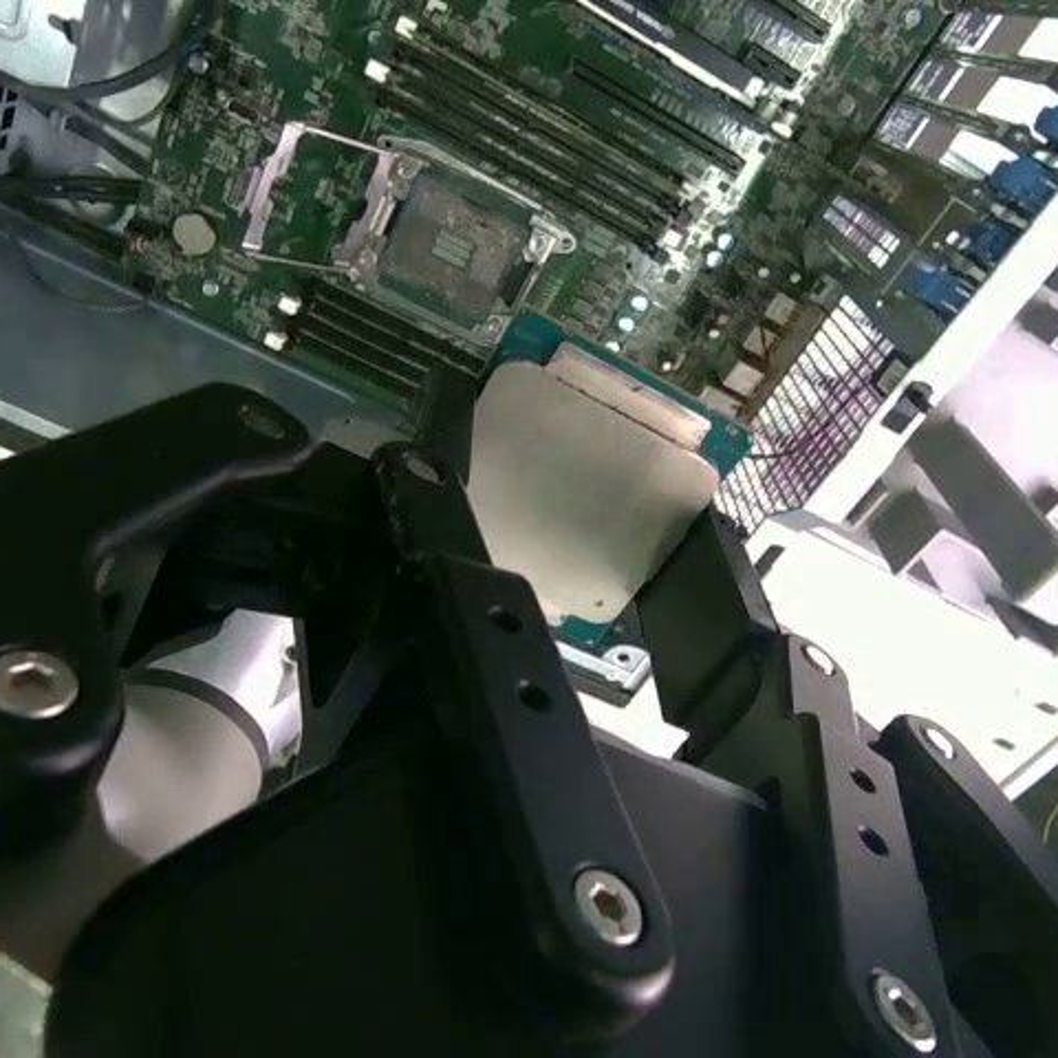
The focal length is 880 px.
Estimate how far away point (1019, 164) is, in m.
0.29
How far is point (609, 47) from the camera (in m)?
0.38
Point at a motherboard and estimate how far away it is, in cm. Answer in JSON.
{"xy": [384, 181], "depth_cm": 40.1}
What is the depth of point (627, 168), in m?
0.40
